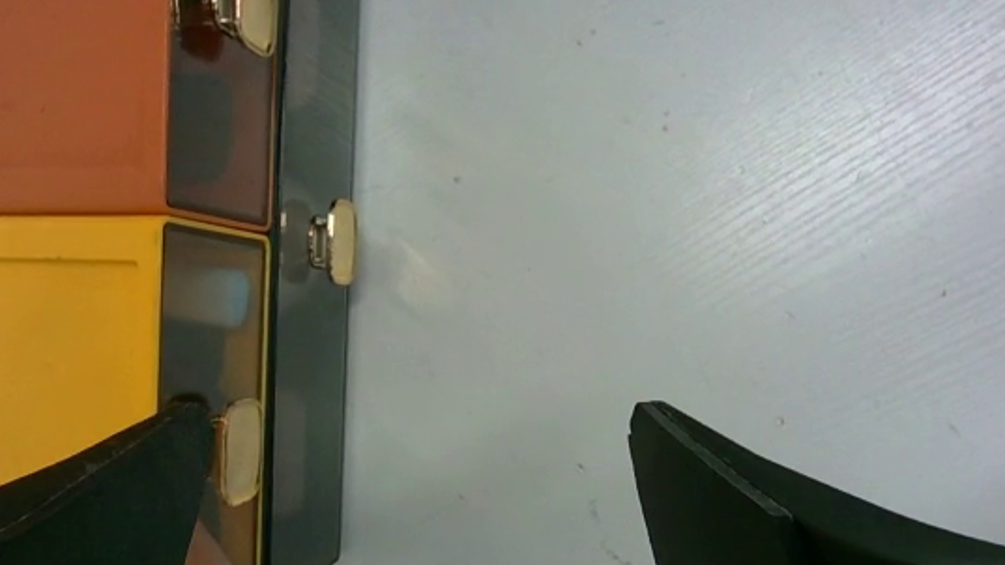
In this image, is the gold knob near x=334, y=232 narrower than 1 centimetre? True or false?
False
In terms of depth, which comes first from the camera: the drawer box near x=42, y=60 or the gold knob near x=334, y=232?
drawer box
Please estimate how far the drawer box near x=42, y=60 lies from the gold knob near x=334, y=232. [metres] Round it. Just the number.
0.13
